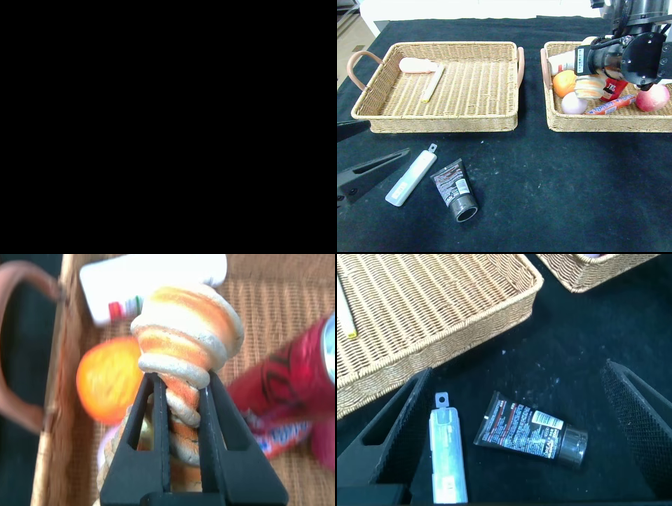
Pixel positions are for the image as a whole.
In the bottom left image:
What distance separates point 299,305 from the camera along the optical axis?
322 millimetres

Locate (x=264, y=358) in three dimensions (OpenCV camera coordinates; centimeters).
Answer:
(11.5, -2.6, 29.3)

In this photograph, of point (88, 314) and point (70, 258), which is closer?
point (70, 258)

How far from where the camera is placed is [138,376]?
190 millimetres

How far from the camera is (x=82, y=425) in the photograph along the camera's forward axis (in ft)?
0.79

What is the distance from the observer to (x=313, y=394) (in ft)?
0.45

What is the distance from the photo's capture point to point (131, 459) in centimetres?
7.9

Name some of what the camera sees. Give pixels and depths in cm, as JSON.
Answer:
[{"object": "roll", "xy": [185, 315], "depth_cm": 10.8}]

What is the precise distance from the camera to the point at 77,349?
0.23 m

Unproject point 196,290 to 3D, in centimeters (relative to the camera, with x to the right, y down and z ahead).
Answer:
(1.3, -4.0, 10.9)

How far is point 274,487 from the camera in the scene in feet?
0.24

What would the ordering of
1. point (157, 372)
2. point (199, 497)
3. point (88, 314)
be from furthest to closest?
1. point (88, 314)
2. point (157, 372)
3. point (199, 497)

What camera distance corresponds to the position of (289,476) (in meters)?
0.26

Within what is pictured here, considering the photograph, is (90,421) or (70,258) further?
(90,421)

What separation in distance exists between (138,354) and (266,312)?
198mm

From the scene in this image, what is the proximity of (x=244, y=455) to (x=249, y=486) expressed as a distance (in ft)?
0.04

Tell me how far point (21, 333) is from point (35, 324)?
0.02 m

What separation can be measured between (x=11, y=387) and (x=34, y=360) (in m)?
0.04
